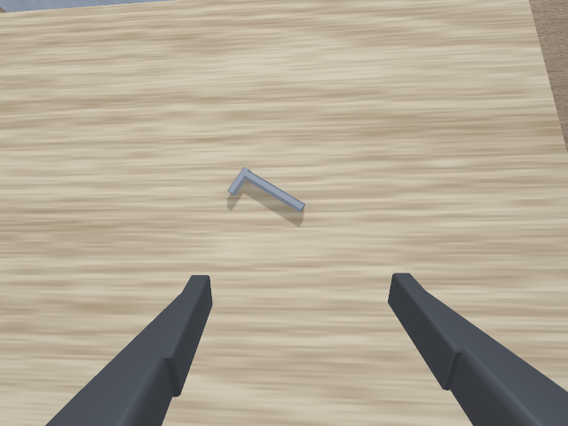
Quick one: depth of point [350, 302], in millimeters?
about 151 mm
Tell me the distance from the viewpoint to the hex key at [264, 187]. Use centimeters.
about 16.4 cm
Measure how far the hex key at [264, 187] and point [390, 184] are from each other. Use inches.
about 3.3 in
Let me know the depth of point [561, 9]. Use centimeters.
about 112.5 cm
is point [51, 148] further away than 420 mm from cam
no
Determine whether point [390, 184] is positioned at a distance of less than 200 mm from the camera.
yes
